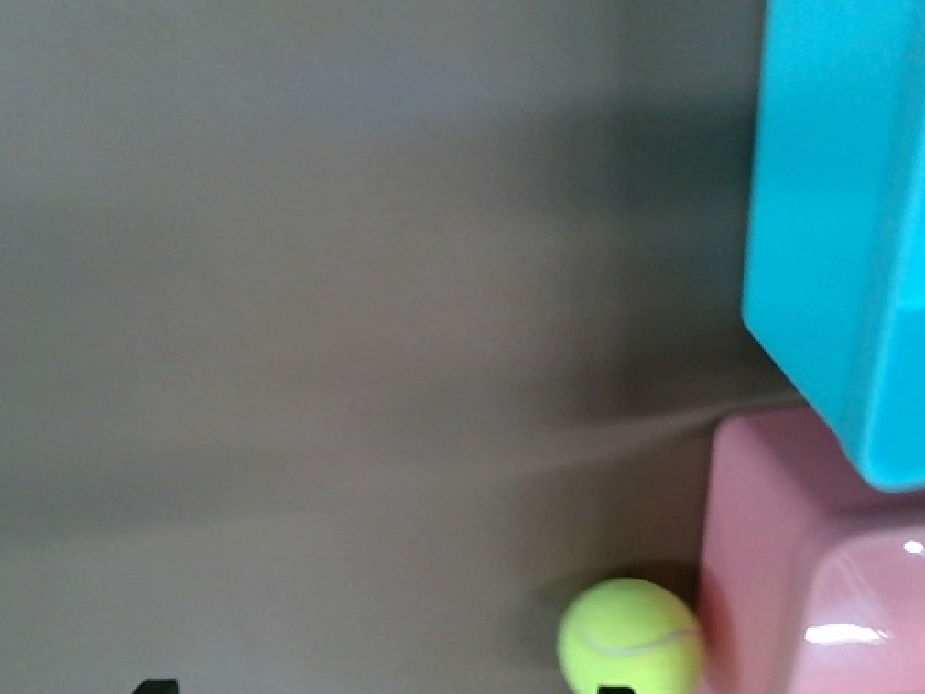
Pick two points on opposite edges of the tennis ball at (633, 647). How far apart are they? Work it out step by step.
True span: about 6.9 cm
Endpoints: (560, 634), (702, 660)
Apparent span = sqrt((702 - 560)^2 + (660 - 634)^2) = 144 px
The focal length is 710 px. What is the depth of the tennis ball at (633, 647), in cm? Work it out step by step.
Distance from the camera = focal length * true span / apparent span = 710 * 6.9 / 144 = 34.0 cm
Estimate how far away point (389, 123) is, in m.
0.245
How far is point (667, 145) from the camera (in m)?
0.256
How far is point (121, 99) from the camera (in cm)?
23.5
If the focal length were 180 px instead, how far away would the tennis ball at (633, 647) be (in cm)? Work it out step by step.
Distance from the camera = focal length * true span / apparent span = 180 * 6.9 / 144 = 8.6 cm
